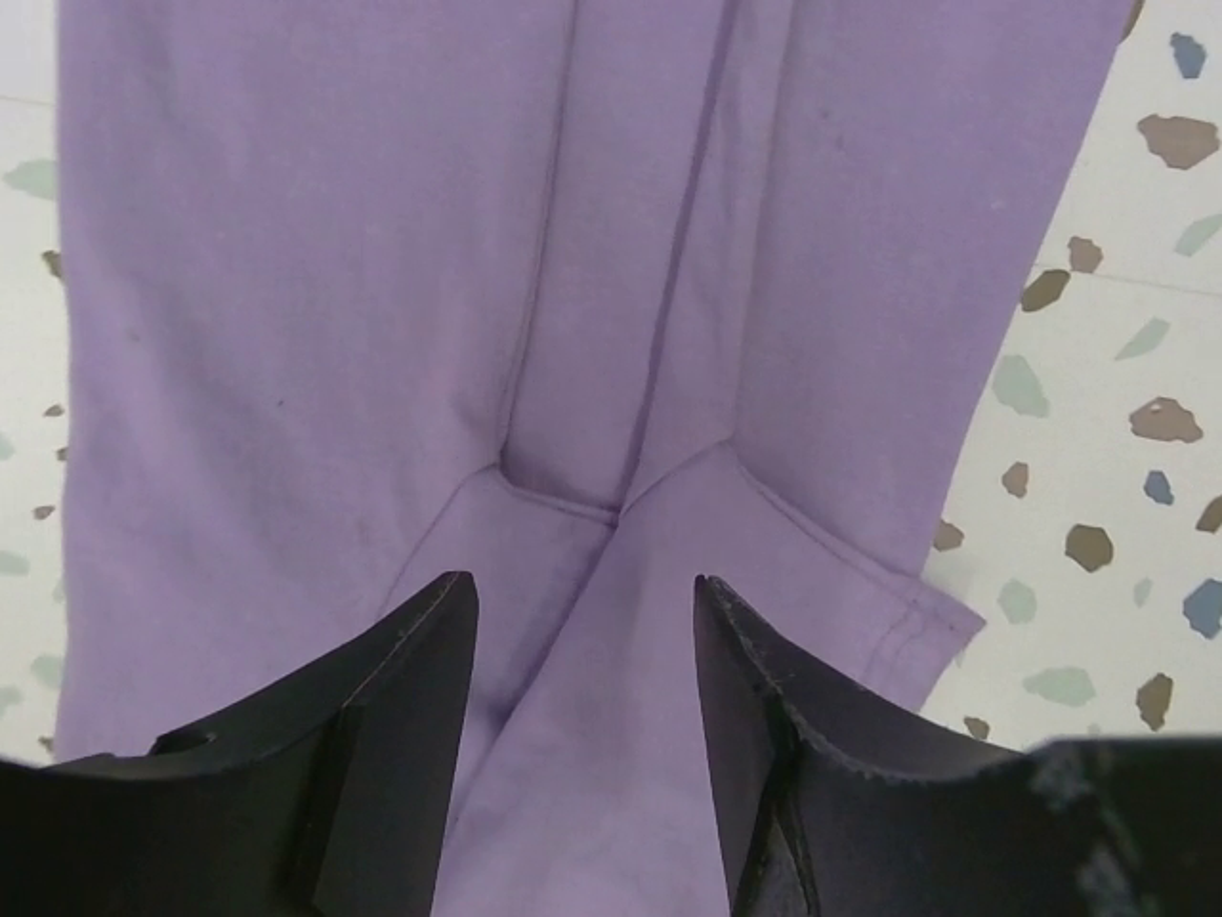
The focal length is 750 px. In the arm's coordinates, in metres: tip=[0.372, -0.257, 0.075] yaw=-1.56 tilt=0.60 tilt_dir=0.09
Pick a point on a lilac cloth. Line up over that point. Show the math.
Lilac cloth: at (592, 304)
Going straight down, the gripper lands at: (602, 500)
Offset right in the image ≈ -0.002 m
Offset up in the image ≈ 0.053 m
Image right, in the arm's axes = (cos(yaw), sin(yaw)) = (cos(-1.56), sin(-1.56)) = (0.011, -1.000)
Image up, in the arm's axes = (-sin(yaw), cos(yaw)) = (1.000, 0.011)
Move = offset right * image right + offset up * image up = -0.002 * (0.011, -1.000) + 0.053 * (1.000, 0.011) = (0.053, 0.003) m
New position = tip + move = (0.372, -0.257) + (0.053, 0.003) = (0.425, -0.254) m
Distance to move = sqrt(0.053^2 + 0.003^2) = 0.053 m
Already lined up (within 0.02 m)? 0.053 >= 0.02, so no
